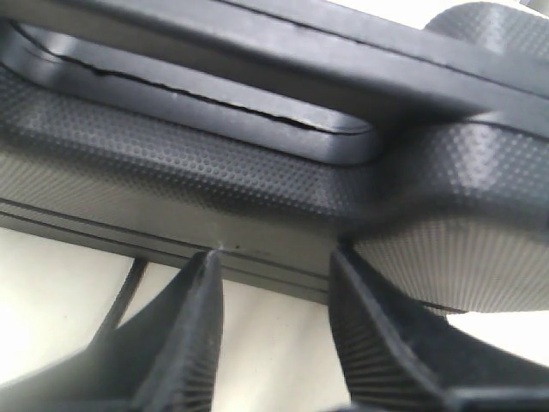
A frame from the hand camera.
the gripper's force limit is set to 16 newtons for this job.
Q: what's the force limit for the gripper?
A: the gripper's force limit is 16 newtons.
Q: Has the black case at (258, 172) got more than 200 mm of space between it and the camera? Reply YES or NO.
A: NO.
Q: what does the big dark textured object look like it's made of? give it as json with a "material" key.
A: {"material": "plastic"}
Q: Of the point at (215, 154) and the point at (190, 326), which sits deeper in the scene?
A: point at (215, 154)
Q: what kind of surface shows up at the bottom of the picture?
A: it's a plain, pale, whitish surface.
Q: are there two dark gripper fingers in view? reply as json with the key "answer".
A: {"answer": "yes"}
Q: Looking at this photo, is the point at (404, 88) or the point at (343, 289) farther from where the picture was taken?
A: point at (343, 289)
